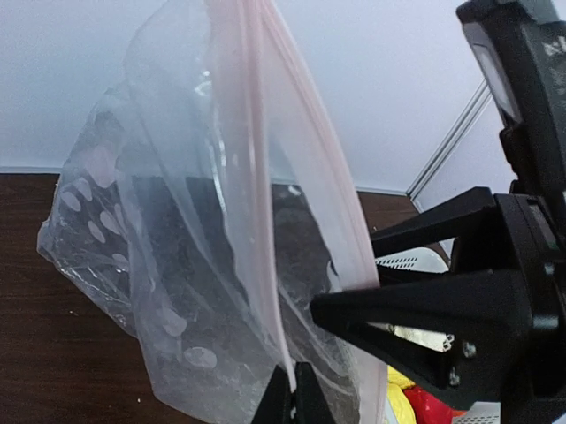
Tell me the distance from the viewpoint to the surface at <311, 60>. Use millimeters. Number only.
499
How far back from the lens is the surface at <513, 257>, in millimeters? Number only.
79
Can you tell how far the surface at <81, 316> is from the camera, in millimeters? Number only.
322
Q: distance between the surface at <405, 35> and the surface at <97, 11>, in millimeters? Number only.
567
Which one is closer to the lens, the surface at <392, 33> or the surface at <97, 11>, in this image?
surface at <97, 11>
Say the depth of the surface at <405, 35>. Use millimeters. Number only.
497
At what distance from the camera does the surface at <402, 163> appear, in millimeters? Number only.
783
Tell me how far it is between the surface at <513, 257> and the surface at <392, 33>. Use millimeters. Number only.
577
